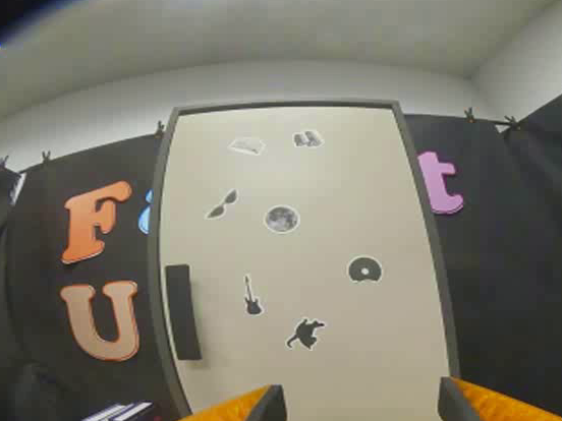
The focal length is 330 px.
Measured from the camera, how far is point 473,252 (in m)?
0.913

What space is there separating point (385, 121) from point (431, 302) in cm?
34.5

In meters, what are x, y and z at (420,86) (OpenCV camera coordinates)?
(0.970, -1.128, 2.223)

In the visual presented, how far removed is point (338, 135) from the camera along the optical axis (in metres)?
0.512

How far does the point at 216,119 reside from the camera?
0.531m

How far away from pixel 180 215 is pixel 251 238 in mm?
109

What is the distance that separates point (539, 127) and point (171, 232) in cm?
134.6

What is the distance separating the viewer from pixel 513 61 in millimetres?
1750

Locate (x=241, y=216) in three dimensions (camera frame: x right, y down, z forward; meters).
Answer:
(-0.053, 0.007, 0.451)

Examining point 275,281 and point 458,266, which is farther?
point 458,266

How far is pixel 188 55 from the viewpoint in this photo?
7.169 ft

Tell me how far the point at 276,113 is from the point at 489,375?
39.35 inches

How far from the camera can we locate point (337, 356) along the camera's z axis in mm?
376

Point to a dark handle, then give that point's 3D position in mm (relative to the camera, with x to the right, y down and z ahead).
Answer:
(183, 310), at (-122, 130, 374)

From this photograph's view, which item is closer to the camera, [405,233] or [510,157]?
[405,233]

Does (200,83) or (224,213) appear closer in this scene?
(224,213)

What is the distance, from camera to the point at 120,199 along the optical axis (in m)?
1.071

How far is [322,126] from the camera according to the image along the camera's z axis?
1.706 feet
